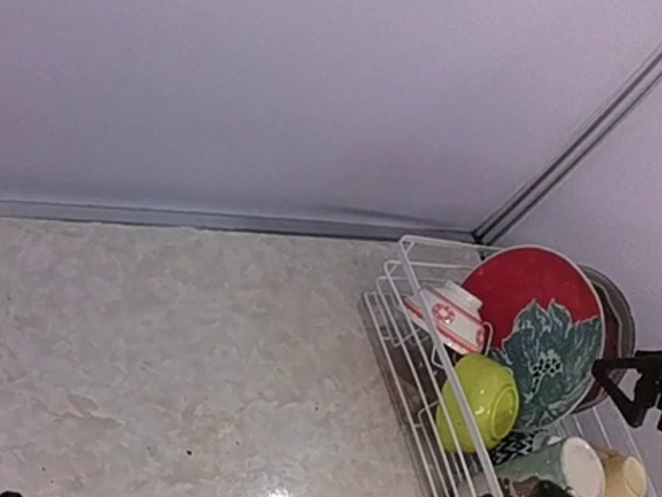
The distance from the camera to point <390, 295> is 744 mm.
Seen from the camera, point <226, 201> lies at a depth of 676 mm.
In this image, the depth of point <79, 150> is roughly 519 mm.
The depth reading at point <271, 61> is 521 mm.
